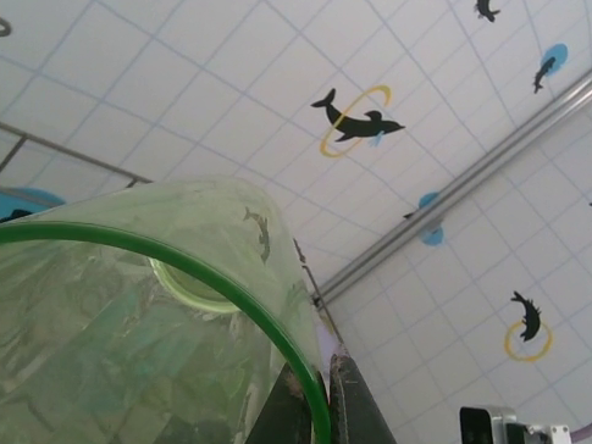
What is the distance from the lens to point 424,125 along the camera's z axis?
735 millimetres

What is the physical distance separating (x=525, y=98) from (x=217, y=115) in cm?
54.5

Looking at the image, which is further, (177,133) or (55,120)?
(177,133)

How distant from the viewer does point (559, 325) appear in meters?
0.773

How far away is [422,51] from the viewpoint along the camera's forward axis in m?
0.610

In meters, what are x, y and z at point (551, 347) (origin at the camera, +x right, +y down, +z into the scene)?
(0.423, 0.207, 0.774)

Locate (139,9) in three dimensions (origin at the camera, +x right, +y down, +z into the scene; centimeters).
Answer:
(-13.7, -18.7, 42.1)

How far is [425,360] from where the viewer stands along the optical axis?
2.919ft

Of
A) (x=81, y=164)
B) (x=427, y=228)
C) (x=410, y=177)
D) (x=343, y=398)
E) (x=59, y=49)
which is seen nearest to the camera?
(x=343, y=398)

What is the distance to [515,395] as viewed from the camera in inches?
31.02

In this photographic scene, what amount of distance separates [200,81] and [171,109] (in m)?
0.044

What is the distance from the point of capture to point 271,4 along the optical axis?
47.0cm

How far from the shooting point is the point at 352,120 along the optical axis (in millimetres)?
655

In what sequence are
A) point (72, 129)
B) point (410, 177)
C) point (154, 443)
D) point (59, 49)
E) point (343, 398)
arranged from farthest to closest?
point (410, 177), point (72, 129), point (59, 49), point (154, 443), point (343, 398)

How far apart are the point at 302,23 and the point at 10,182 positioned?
347 mm

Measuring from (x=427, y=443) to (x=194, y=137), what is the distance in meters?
0.675

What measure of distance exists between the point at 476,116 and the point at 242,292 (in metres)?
0.787

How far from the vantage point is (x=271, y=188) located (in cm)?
69.8

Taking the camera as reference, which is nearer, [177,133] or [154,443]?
[154,443]

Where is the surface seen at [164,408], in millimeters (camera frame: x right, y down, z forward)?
(-38, 54, 141)

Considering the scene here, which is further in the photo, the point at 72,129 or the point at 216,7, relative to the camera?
the point at 72,129

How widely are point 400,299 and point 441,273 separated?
0.096 metres

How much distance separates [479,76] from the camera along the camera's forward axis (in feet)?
2.290
